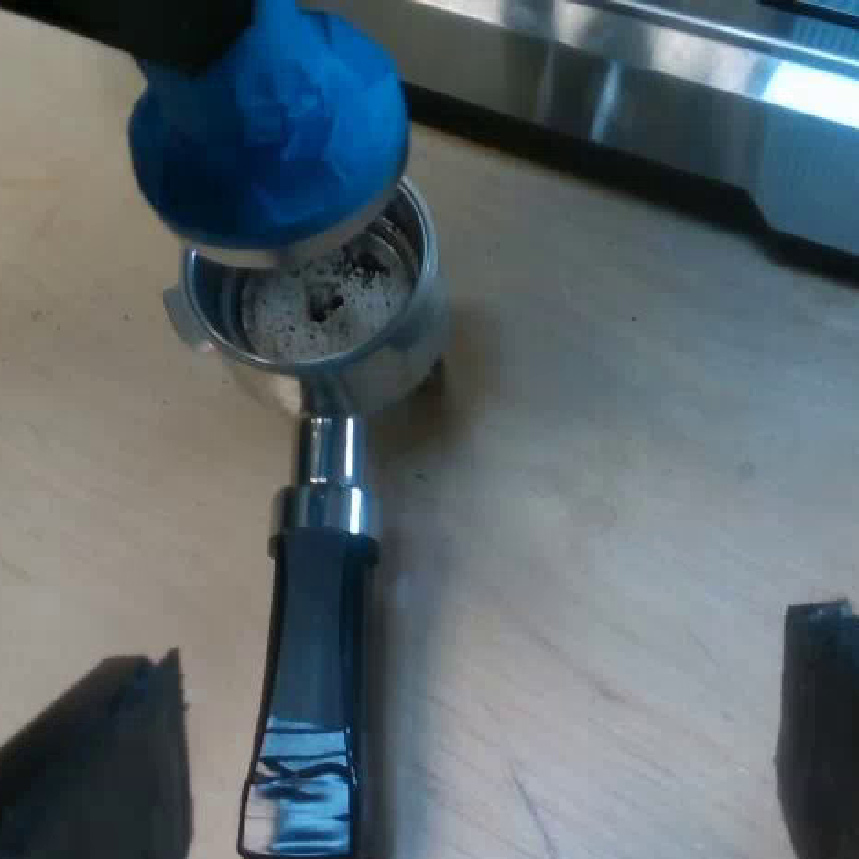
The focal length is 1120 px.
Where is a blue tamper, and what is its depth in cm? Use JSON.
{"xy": [270, 121], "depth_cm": 18.3}
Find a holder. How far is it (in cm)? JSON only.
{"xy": [314, 550], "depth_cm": 25.2}
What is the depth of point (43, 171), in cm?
36.5
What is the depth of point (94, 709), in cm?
9.3
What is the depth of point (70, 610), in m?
0.29
